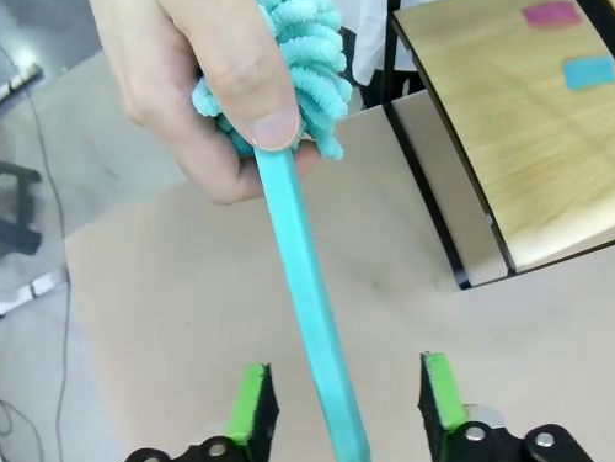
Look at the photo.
Point 60,191 — depth?
A) 7.80 metres
B) 1.56 metres
C) 2.67 metres
D) 4.56 metres
Answer:
B
Where along the depth axis is point 530,176, counting from the camera?
A) 0.12 metres
B) 0.26 metres
Answer:
B
i need the depth for point 320,138
A) 0.07 metres
B) 0.15 metres
Answer:
B
Which lies at the greater depth: point 134,317 or point 105,165?
A) point 105,165
B) point 134,317
Answer:
A
In the actual world, point 105,165 is how far from point 348,444?
A) 0.44 metres
B) 0.85 metres
C) 1.66 metres
Answer:
C
what is distance between point 134,317 and point 530,176
A) 0.69 metres
B) 0.40 metres
Answer:
B
